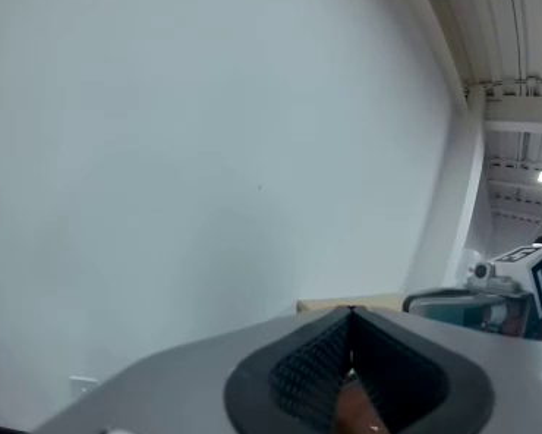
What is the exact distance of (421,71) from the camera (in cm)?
100.5

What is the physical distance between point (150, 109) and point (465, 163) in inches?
79.53

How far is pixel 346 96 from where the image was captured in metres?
0.780

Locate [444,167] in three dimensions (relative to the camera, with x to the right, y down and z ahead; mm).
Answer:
(1418, -409, 1426)

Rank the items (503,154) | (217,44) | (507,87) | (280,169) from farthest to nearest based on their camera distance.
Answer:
1. (503,154)
2. (507,87)
3. (280,169)
4. (217,44)

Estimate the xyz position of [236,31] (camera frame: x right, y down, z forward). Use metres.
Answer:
(-0.134, -0.519, 0.537)

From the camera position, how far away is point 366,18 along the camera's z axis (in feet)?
2.355

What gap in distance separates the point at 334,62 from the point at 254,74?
0.353m

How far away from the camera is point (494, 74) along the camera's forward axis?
103.4 cm

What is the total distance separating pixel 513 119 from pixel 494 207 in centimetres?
298.0

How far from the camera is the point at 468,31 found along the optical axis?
899 millimetres

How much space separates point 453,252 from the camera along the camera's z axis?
1.321 metres

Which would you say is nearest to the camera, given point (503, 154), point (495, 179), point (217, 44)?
point (217, 44)

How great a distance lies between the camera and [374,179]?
979 millimetres

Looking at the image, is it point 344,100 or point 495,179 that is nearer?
point 344,100

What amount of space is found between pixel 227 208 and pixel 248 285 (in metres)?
0.268

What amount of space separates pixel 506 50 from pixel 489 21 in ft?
1.019

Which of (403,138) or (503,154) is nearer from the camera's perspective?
(403,138)

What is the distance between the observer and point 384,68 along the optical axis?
2.767 ft

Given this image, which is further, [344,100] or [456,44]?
[456,44]

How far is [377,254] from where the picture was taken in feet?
3.740

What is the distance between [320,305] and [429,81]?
158.4 cm

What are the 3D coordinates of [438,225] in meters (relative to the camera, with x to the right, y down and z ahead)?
(1.295, 0.084, 1.399)
